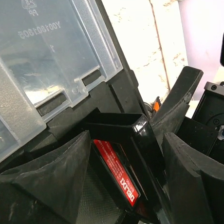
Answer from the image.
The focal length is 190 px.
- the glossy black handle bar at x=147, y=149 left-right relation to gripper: right
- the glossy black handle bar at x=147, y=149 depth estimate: 0.13 m
